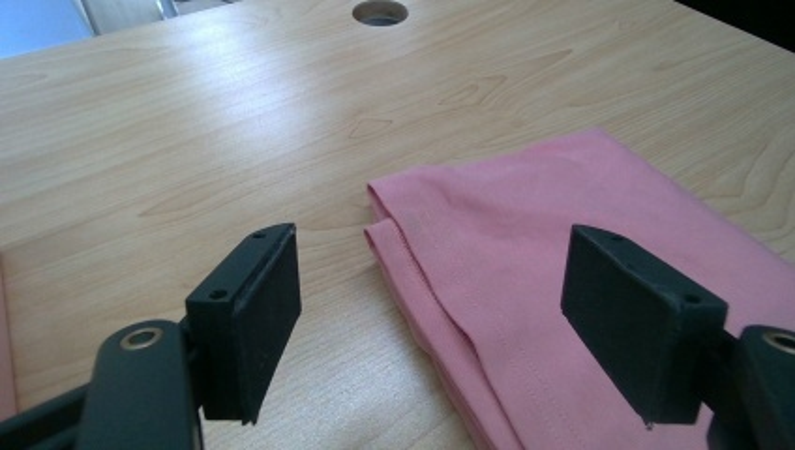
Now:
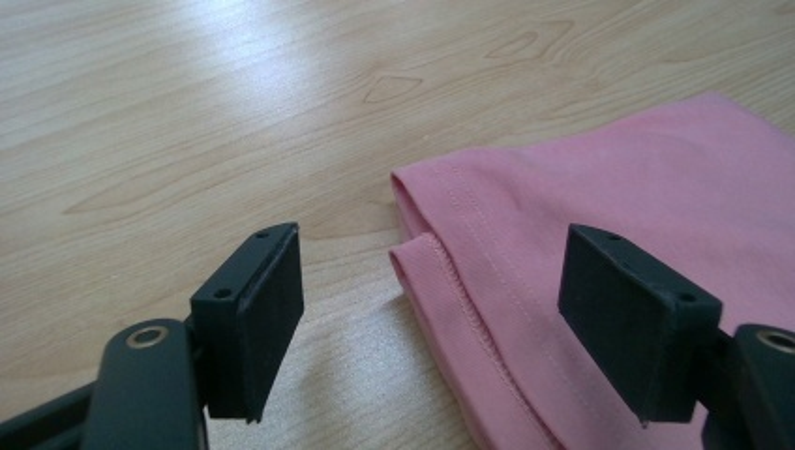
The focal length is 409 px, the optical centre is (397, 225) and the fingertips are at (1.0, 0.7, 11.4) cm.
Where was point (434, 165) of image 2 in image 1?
[395, 177]
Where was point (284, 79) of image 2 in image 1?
[291, 122]
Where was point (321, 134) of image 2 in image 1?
[319, 160]
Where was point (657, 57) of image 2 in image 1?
[565, 102]
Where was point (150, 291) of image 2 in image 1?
[204, 264]
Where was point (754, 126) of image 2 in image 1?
[616, 150]
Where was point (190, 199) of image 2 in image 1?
[226, 205]
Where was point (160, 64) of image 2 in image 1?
[200, 112]
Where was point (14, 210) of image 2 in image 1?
[104, 215]
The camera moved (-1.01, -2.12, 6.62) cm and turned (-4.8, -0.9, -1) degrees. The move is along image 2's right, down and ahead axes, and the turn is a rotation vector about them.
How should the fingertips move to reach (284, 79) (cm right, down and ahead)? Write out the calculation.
Match in image 1: (291, 122)
Lens distortion: small
Without the rotation = (291, 122) rotated by (4.8, 0.9, 1) degrees = (297, 83)
Disparity in x = 297 − 284 = 13 px
Pixels from centre = 297 − 397 = -100 px
Depth = (focal length × move right − pixels from centre × move ahead) ÷ disparity = (409 × (-1.01) − (-100) × 6.62) ÷ 13 = (-413.09 − (-662)) ÷ 13 = 248.91 ÷ 13 = 19.1 cm
Right of the camera = (x − centre x) × depth ÷ focal length = (284 − 397) × 19.1 ÷ 409 = -5.3 cm
Down from the camera = (y − centre y) × depth ÷ focal length = (79 − 225) × 19.1 ÷ 409 = -6.8 cm
Offset = (right, down, depth) − fingertips = (-5.3, -6.8, 19.1) − (1.0, 0.7, 11.4) = (-6.3, -7.5, 7.7) cm
Is that point where the fingertips would close? no
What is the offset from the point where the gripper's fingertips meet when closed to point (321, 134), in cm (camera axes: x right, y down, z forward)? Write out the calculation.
Match in image 1: (319, 160)
Lens distortion: small
Without the rotation = (319, 160) rotated by (4.8, 0.9, 1) degrees = (326, 123)
Disparity in y = 123 − 134 = -11 px
Pixels from centre = 123 − 225 = -102 px
Depth = (focal length × move down − pixels from centre × move ahead) ÷ disparity = (409 × (-2.12) − (-102) × 6.62) ÷ (-11) = (-867.08 − (-675.24)) ÷ (-11) = -191.84 ÷ (-11) = 17.4 cm
Right of the camera = (x − centre x) × depth ÷ focal length = (321 − 397) × 17.4 ÷ 409 = -3.2 cm
Down from the camera = (y − centre y) × depth ÷ focal length = (134 − 225) × 17.4 ÷ 409 = -3.9 cm
Offset = (right, down, depth) − fingertips = (-3.2, -3.9, 17.4) − (1.0, 0.7, 11.4) = (-4.2, -4.6, 6.0) cm
Is that point where the fingertips would close? no
